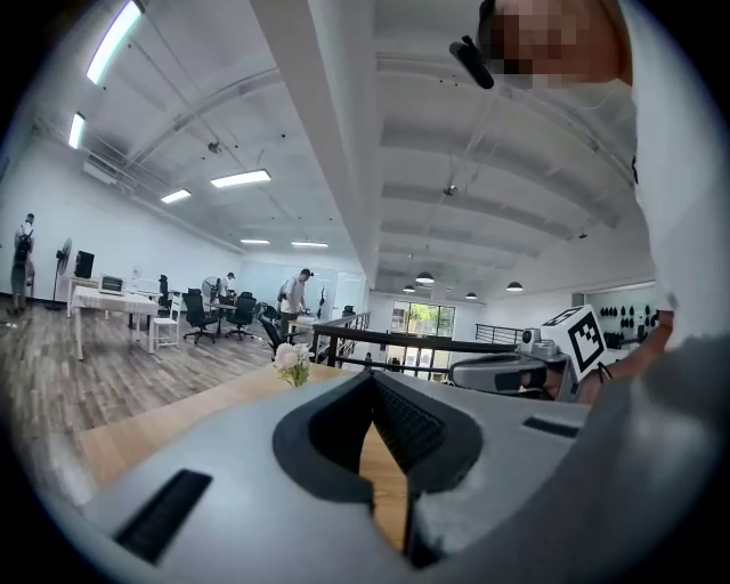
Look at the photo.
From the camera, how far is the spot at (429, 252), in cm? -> Along the camera's viewing axis, the spot at (429, 252) is 557.1cm out.
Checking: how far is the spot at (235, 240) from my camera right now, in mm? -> The spot at (235, 240) sits 5014mm from the camera.
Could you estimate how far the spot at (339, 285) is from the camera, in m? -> Relative to the camera, the spot at (339, 285) sits at a depth of 5.227m.
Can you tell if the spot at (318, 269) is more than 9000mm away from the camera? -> No.
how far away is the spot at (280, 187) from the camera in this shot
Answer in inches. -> The camera sees the spot at (280, 187) at a depth of 130.8in.
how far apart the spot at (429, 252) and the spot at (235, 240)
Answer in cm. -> A string stretched from the spot at (429, 252) to the spot at (235, 240) would measure 669.3cm.
